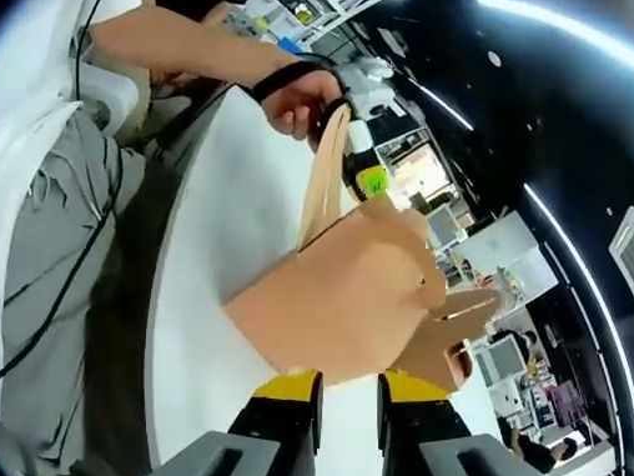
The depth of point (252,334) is 185 mm.
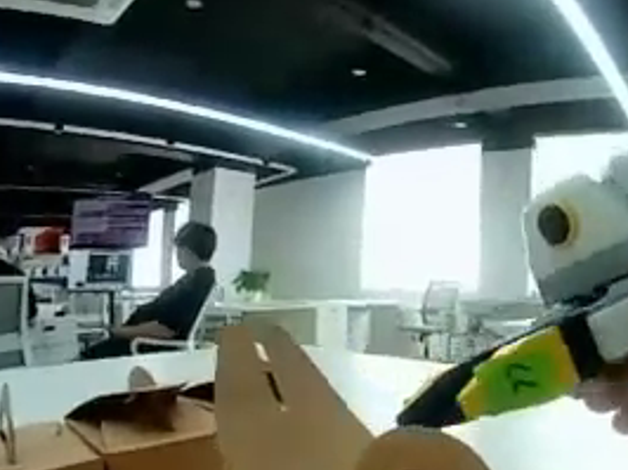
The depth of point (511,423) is 539 mm.
